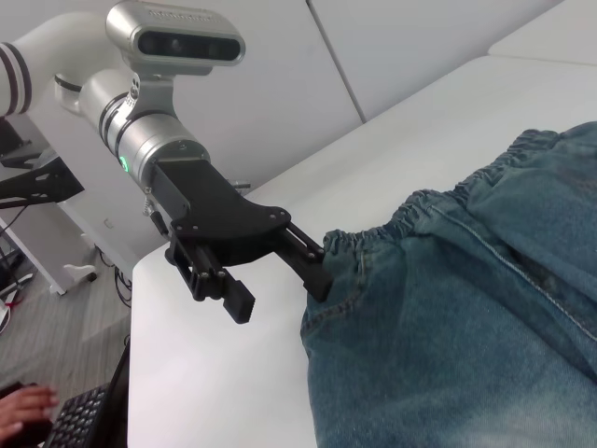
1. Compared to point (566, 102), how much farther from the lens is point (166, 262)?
169 mm
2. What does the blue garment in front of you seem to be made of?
Denim fabric
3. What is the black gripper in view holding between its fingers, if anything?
Nothing; its fingers are open
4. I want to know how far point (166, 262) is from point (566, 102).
513 mm
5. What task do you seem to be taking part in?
Handling a garment laid out on a white table, perhaps to fold or straighten it.
